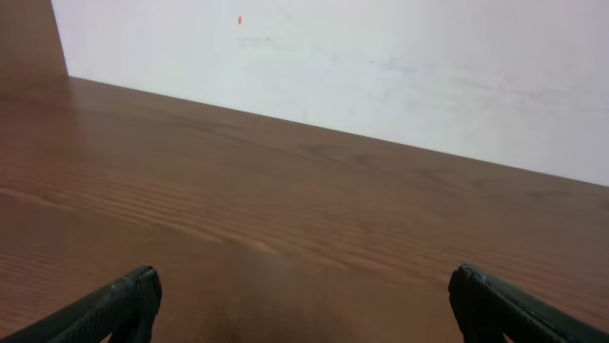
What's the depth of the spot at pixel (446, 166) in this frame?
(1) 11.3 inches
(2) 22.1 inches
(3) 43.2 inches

2

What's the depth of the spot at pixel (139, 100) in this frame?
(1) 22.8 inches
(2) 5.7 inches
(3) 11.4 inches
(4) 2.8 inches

1

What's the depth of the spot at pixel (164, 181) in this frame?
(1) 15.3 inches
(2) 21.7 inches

1

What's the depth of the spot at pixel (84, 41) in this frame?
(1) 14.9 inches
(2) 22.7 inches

2

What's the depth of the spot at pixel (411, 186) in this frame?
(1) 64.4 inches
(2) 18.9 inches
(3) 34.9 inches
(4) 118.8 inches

2

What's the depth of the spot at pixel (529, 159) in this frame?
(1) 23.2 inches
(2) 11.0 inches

1

